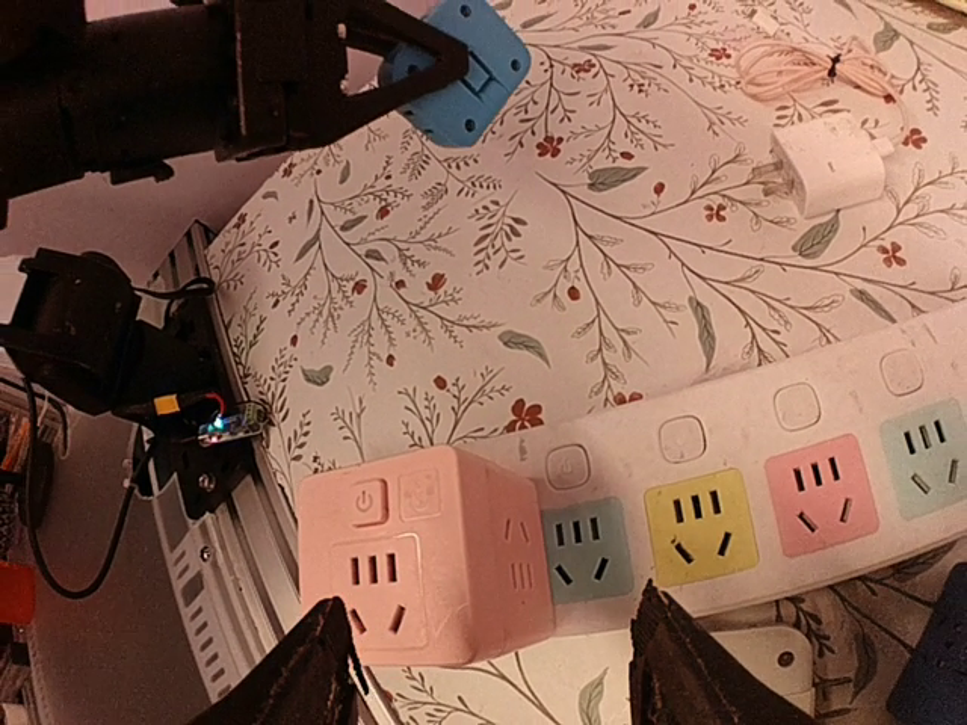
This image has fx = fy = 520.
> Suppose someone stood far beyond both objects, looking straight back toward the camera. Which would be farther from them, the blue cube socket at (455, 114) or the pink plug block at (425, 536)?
The pink plug block.
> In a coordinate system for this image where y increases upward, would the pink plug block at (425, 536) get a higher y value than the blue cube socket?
No.
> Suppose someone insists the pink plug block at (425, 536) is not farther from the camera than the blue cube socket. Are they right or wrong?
Right.
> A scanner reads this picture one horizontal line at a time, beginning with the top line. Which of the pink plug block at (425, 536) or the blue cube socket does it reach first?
The blue cube socket.
